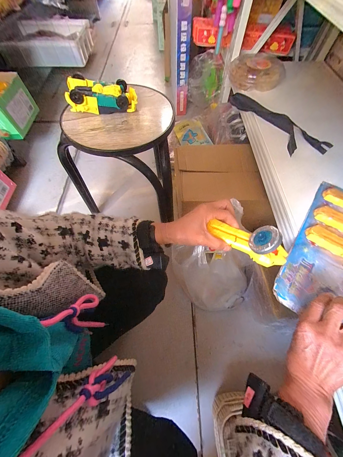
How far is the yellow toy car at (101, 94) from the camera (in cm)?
43.4
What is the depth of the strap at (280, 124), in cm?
55.3
